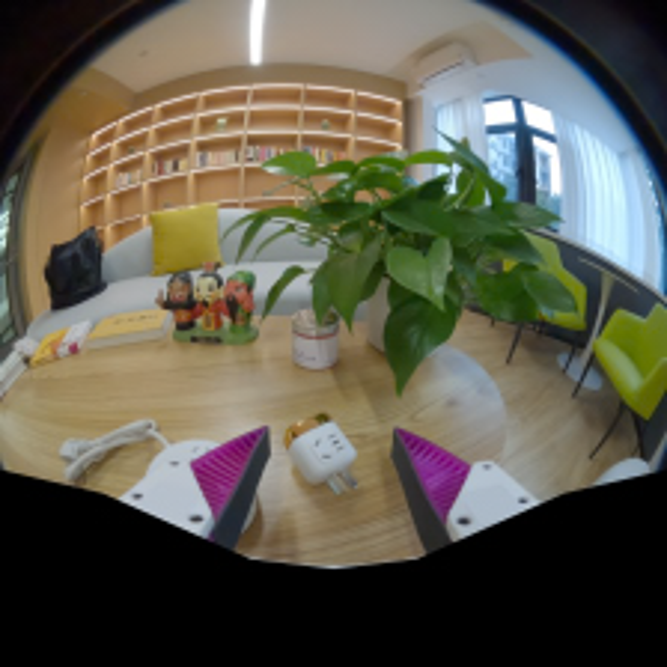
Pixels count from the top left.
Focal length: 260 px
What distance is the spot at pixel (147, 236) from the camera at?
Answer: Its depth is about 108.7 cm.
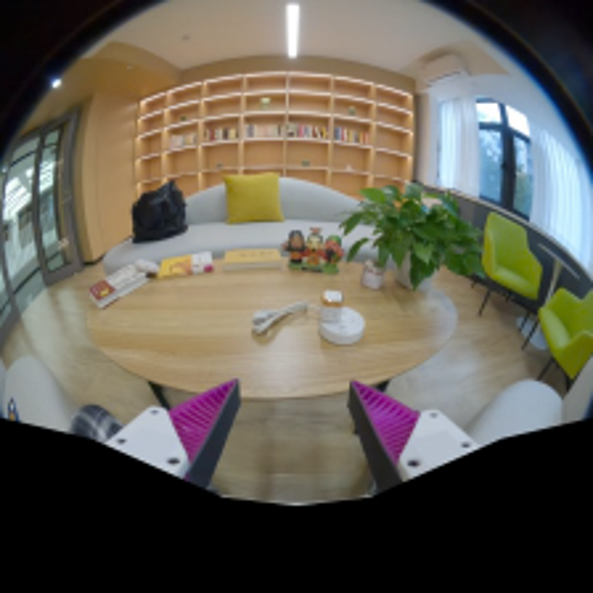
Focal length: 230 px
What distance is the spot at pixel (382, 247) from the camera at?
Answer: Its depth is about 62.1 cm.
